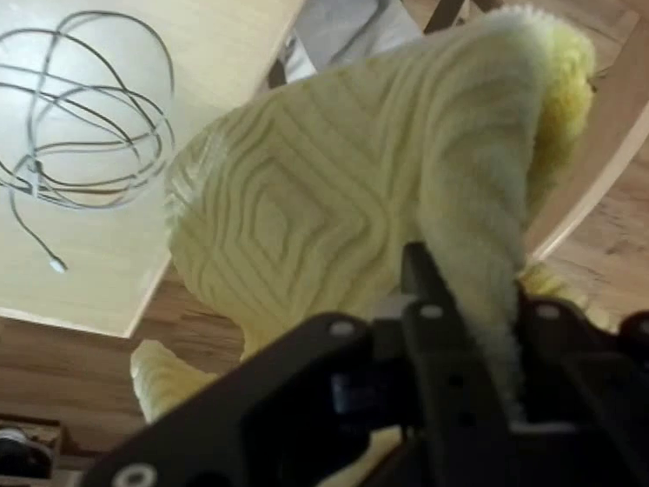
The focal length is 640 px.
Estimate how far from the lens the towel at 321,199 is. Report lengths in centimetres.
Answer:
~18.0 centimetres.
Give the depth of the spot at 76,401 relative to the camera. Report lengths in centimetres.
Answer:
~207.8 centimetres.
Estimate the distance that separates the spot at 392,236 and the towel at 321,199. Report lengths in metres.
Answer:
~0.025 metres.
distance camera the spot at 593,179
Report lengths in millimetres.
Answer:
~600 millimetres.
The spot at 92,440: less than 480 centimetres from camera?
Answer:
Yes.
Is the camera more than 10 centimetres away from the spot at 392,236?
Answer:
Yes.
